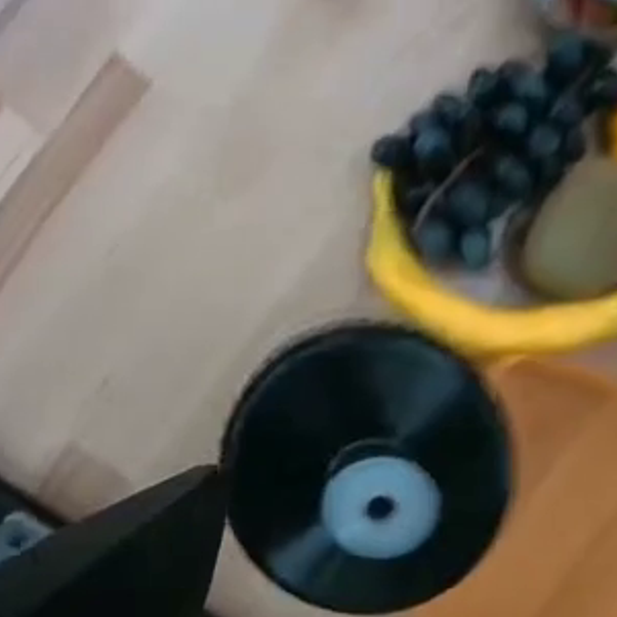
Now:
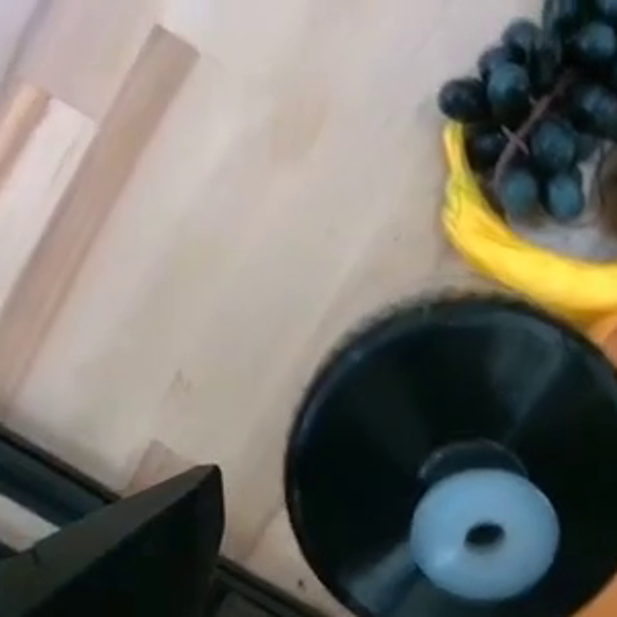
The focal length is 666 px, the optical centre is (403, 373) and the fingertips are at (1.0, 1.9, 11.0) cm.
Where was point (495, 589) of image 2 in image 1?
[388, 548]
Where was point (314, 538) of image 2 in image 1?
[245, 515]
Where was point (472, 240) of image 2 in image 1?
[391, 278]
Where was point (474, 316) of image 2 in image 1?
[385, 342]
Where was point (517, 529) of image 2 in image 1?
[407, 502]
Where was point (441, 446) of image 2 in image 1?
[350, 438]
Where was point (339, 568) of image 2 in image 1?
[265, 544]
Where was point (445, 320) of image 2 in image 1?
[362, 343]
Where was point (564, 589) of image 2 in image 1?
[446, 557]
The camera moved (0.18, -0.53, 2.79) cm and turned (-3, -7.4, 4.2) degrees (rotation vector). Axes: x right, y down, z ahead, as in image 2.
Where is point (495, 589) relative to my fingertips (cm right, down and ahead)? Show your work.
Match in image 1: (388, 548)
Lens distortion: small
Without the rotation = (388, 548) rotated by (3, 7.4, -4.2) degrees = (485, 510)
Disparity in y = 510 - 589 = -79 px
Pixels from centre = 510 - 373 = 137 px
Depth = (focal length · move down - pixels from centre · move ahead) / disparity = (666 · (-0.53) - 137 · 2.79) / (-79) = (-352.98 - 382.23) / (-79) = -735.21 / (-79) = 9.3 cm
Right of the camera = (x - centre x) · depth / focal length = (495 - 403) · 9.3 / 666 = 1.3 cm
Down from the camera = (y - centre y) · depth / focal length = (589 - 373) · 9.3 / 666 = 3.0 cm
From the fingertips = (right, down, depth) - fingertips = (1.3, 3.0, 9.3) - (1.0, 1.9, 11.0) = (0.3, 1.1, -1.7) cm
Between the fingers? yes
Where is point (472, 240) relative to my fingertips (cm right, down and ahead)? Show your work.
Match in image 1: (391, 278)
Lens distortion: small
Without the rotation = (391, 278) rotated by (3, 7.4, -4.2) degrees = (469, 239)
Disparity in x = 469 - 472 = -3 px, too small to triangulate
Estimated depth ≈ 28.9 cm
Right of the camera = (x - centre x) · depth / focal length = (472 - 403) · 28.9 / 666 = 3.0 cm
Down from the camera = (y - centre y) · depth / focal length = (240 - 373) · 28.9 / 666 = -5.8 cm
From the fingertips = (right, down, depth) - fingertips = (3.0, -5.8, 28.9) - (1.0, 1.9, 11.0) = (2.0, -7.7, 17.9) cm
Between the fingers? no
